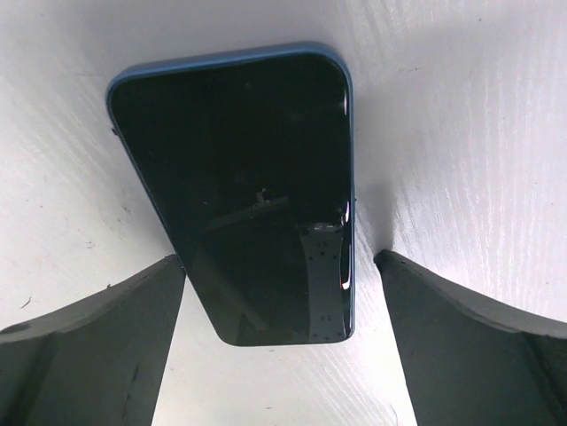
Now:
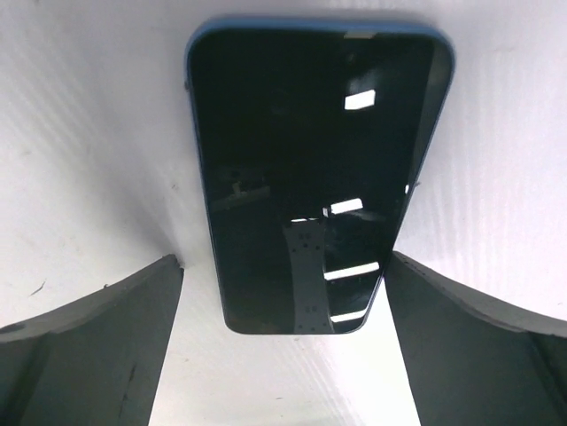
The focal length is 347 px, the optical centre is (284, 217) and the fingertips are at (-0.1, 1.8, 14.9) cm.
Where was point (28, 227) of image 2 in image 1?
[8, 248]
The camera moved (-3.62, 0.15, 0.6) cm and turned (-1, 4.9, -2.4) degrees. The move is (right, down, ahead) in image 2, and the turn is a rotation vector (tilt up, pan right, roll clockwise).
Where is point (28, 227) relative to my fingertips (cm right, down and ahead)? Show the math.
In image 1: (8, 248)
Lens distortion: small
Corrected for the turn = (8, 248) rotated by (1, -4.9, 2.4) degrees = (-45, 231)
Disparity in x = -45 - 28 = -73 px
Pixels from centre = -45 - 284 = -329 px
Depth = (focal length * move right - pixels from centre * move ahead) / disparity = (347 * (-3.62) - (-329) * 0.6) / (-73) = (-1256.14 - (-197.4)) / (-73) = -1058.74 / (-73) = 14.5 cm
Right of the camera = (x - centre x) * depth / focal length = (28 - 284) * 14.5 / 347 = -10.7 cm
Down from the camera = (y - centre y) * depth / focal length = (227 - 217) * 14.5 / 347 = 0.4 cm
Offset = (right, down, depth) - fingertips = (-10.7, 0.4, 14.5) - (-0.1, 1.8, 14.9) = (-10.6, -1.4, -0.4) cm
Between the fingers? no
